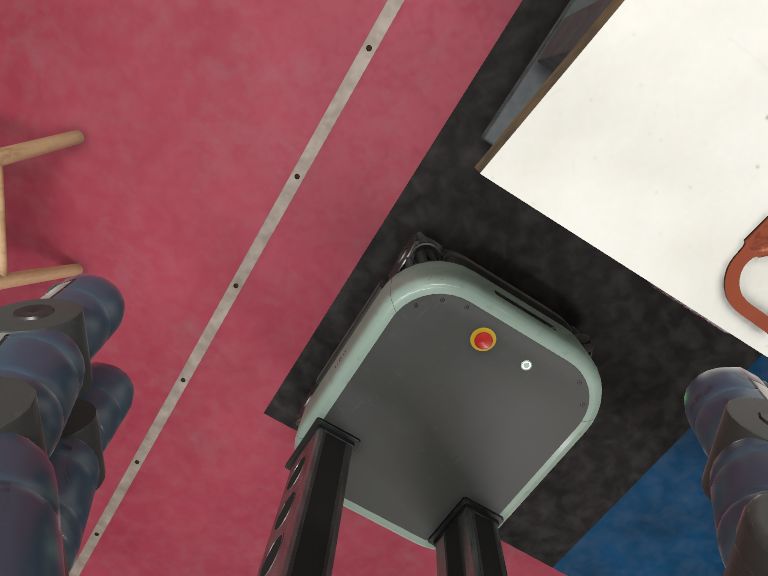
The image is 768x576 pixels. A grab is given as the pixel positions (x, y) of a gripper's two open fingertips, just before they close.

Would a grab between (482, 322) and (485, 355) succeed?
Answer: Yes

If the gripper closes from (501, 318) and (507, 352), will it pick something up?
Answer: No

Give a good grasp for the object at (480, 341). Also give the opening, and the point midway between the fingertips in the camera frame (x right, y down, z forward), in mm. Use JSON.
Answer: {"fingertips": [[468, 343], [498, 335]], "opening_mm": 56, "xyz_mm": [183, 94, 975]}

